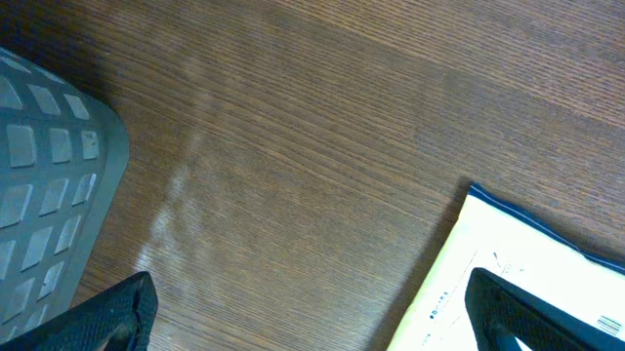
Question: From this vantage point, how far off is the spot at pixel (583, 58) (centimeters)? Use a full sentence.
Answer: Looking through the camera, the spot at pixel (583, 58) is about 20.4 centimeters away.

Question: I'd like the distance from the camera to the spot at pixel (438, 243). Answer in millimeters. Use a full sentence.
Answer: From the viewpoint of this photo, the spot at pixel (438, 243) is 229 millimeters away.

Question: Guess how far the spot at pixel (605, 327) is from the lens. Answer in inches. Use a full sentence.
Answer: From the viewpoint of this photo, the spot at pixel (605, 327) is 7.5 inches away.

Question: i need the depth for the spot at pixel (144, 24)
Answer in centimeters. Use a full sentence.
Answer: Relative to the camera, the spot at pixel (144, 24) sits at a depth of 23.8 centimeters.

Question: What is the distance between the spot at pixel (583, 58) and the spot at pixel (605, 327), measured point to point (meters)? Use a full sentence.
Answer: Measured in 3D, the distance from the spot at pixel (583, 58) to the spot at pixel (605, 327) is 0.169 meters.

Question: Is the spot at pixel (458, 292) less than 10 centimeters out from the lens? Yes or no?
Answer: No.

